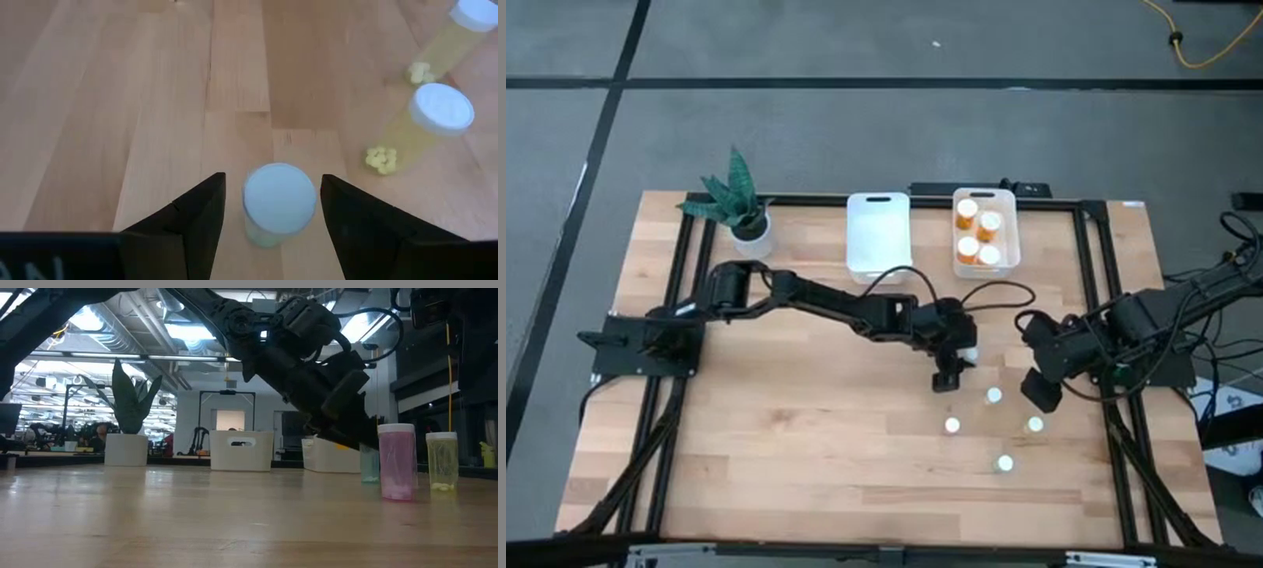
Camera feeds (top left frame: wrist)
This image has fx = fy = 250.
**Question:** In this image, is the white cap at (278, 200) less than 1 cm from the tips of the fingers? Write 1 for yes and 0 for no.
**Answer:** 0

